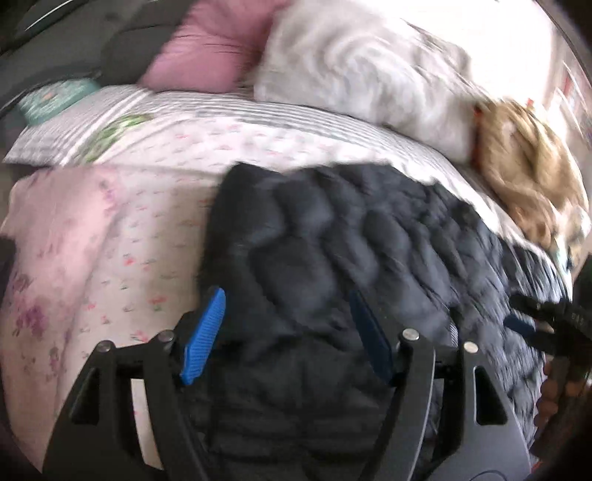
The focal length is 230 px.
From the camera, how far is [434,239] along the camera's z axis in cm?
26.8

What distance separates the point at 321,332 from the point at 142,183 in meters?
0.297

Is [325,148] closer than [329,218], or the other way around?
[329,218]

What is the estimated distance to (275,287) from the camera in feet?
0.576

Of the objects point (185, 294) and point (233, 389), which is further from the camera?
point (185, 294)

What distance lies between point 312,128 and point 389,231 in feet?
0.869

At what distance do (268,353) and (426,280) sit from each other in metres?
0.177

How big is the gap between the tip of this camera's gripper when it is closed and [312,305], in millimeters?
51

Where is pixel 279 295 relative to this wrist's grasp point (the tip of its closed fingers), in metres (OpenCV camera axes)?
(-0.007, 0.010, 0.042)

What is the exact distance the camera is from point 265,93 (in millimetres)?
498

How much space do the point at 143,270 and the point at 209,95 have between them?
559 millimetres

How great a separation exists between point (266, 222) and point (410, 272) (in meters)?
0.159

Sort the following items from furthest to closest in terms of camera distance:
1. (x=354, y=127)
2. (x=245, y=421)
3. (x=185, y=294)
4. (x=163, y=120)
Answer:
(x=354, y=127) → (x=163, y=120) → (x=185, y=294) → (x=245, y=421)

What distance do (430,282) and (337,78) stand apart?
0.525 m

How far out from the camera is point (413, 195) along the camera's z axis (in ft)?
1.115

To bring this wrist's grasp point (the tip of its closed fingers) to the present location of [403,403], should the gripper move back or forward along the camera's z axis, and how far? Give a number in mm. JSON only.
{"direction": "back", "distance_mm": 87}

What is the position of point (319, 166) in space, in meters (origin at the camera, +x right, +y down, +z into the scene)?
(0.045, -0.103, 0.318)

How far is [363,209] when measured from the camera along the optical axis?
0.257 m

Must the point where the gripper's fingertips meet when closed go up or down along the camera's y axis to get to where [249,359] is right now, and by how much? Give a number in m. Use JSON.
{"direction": "down", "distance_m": 0.054}

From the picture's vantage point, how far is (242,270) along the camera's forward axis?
0.597 ft

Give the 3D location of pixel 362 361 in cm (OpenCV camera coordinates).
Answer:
(5.9, 10.0, 15.5)

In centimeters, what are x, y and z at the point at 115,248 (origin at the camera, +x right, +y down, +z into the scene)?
(-20.0, 1.2, 20.5)

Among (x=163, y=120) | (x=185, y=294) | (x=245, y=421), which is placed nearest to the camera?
(x=245, y=421)

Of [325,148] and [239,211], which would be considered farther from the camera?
[325,148]

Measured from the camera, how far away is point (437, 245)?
261 mm

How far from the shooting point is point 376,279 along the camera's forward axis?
202mm

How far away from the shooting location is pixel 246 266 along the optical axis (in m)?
0.184
